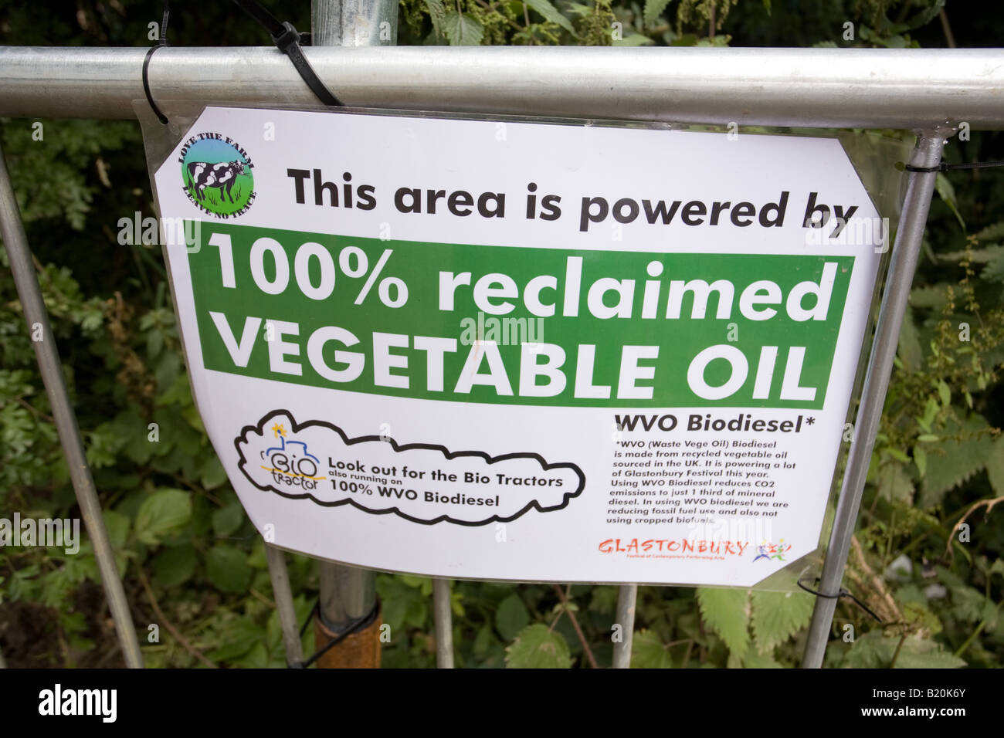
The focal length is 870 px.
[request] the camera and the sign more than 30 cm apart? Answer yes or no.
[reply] Yes
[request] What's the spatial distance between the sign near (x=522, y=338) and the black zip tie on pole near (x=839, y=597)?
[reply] 27.1 cm
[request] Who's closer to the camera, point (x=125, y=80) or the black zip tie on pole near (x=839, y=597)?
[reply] Point (x=125, y=80)
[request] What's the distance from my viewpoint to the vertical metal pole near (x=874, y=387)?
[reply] 49.5 cm
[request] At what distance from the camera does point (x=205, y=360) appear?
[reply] 52.8 cm
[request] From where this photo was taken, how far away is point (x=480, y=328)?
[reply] 48.9 cm
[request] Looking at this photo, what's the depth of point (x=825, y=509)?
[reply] 53.7 cm
